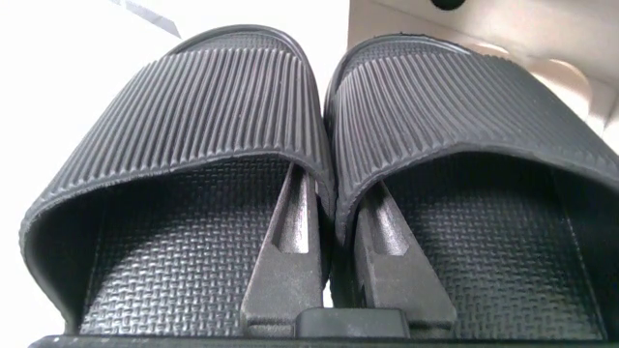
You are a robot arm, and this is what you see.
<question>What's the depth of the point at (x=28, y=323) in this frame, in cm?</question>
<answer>The depth is 74cm.</answer>
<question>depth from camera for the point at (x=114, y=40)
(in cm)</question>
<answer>124cm.</answer>
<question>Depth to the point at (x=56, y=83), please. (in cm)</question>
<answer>Roughly 115cm from the viewpoint.</answer>
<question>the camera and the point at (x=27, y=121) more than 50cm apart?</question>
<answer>Yes.</answer>
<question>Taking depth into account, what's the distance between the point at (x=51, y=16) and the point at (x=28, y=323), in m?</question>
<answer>Looks like 1.26m.</answer>
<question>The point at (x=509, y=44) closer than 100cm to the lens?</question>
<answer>Yes.</answer>
